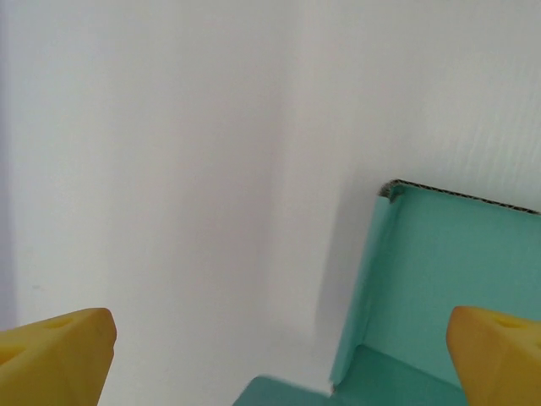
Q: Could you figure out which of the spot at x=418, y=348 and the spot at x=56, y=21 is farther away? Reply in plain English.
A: The spot at x=56, y=21 is the farther one.
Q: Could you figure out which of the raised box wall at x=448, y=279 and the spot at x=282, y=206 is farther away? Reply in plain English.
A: The spot at x=282, y=206 is the farther one.
